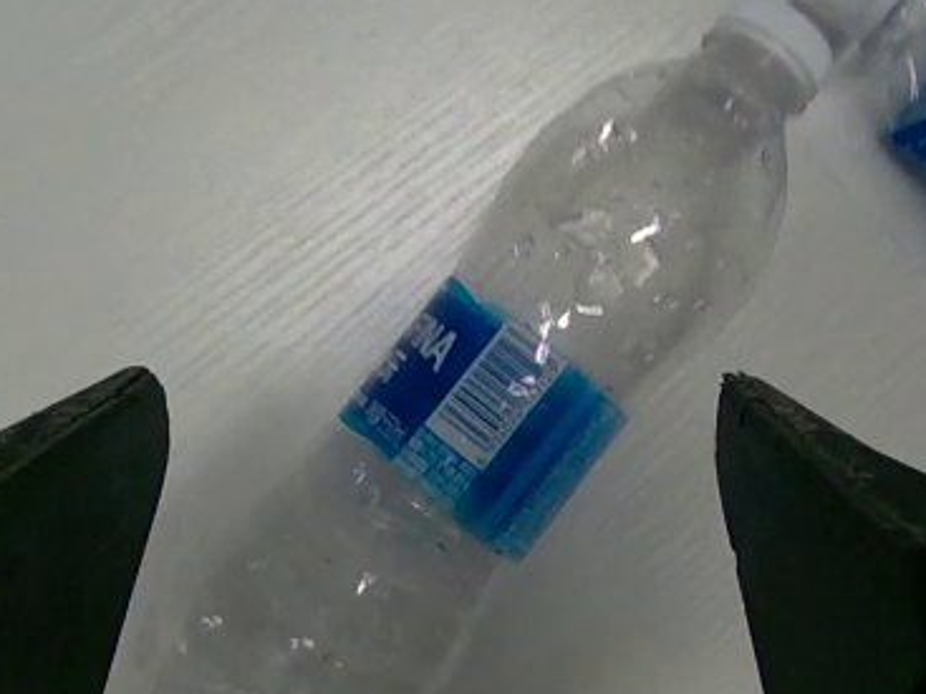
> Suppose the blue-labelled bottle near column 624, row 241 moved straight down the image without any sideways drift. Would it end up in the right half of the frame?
Yes
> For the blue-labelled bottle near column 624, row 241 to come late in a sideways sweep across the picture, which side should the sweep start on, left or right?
Left
